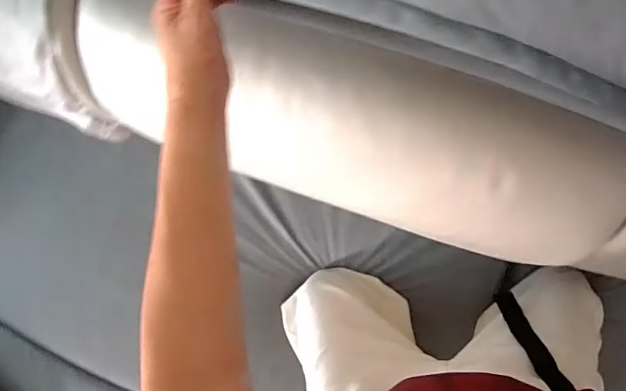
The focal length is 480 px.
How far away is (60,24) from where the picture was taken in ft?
1.466

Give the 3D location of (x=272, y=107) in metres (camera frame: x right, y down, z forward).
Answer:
(-0.039, -0.082, 0.443)

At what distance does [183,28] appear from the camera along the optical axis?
0.309 metres

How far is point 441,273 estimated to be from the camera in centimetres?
73.0

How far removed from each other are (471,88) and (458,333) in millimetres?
517

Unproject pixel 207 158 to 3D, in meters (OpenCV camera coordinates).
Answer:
(-0.076, -0.026, 0.331)

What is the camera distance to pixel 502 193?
42.7cm

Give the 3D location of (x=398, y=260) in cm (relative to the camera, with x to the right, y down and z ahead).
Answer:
(13.7, 10.6, 75.7)

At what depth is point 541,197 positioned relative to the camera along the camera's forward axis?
1.383 feet

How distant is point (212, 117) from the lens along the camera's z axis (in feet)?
1.097

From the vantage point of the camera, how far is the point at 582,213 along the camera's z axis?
42.9 cm

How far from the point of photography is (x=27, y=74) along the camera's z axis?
50.6 centimetres

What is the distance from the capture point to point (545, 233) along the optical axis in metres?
0.463
